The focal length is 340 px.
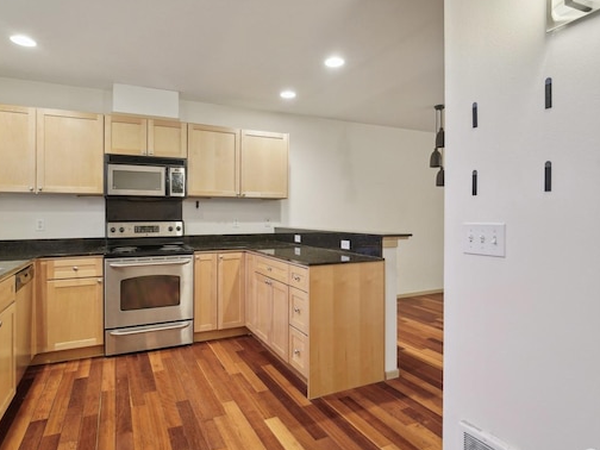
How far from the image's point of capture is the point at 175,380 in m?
2.58

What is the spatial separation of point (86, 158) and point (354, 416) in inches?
123

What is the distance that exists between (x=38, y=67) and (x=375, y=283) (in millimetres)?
3382

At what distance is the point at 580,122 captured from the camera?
1.00m

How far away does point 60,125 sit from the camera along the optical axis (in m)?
3.05

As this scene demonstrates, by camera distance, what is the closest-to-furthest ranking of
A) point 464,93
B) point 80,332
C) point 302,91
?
point 464,93
point 80,332
point 302,91

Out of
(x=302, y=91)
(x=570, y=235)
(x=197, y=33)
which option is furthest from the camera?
(x=302, y=91)

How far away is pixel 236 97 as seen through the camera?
3759mm

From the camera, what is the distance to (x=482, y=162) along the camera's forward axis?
1.28 m

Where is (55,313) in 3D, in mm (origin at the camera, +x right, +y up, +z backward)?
(-2065, -746, -2819)

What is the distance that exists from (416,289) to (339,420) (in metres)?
3.58

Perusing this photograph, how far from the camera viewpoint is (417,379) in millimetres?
2663

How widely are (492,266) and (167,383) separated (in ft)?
7.71

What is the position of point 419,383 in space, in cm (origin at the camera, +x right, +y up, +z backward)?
(89, -118, -259)

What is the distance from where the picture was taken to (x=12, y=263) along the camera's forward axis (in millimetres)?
2327

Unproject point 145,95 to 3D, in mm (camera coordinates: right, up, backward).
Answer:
(-1561, 1307, -3403)

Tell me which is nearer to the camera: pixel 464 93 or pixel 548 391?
pixel 548 391

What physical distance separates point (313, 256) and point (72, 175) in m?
2.36

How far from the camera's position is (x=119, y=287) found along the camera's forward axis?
3005mm

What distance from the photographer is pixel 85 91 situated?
341 cm

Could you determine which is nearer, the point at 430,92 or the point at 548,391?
the point at 548,391

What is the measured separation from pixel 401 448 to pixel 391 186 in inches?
153

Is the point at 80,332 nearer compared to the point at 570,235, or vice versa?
the point at 570,235
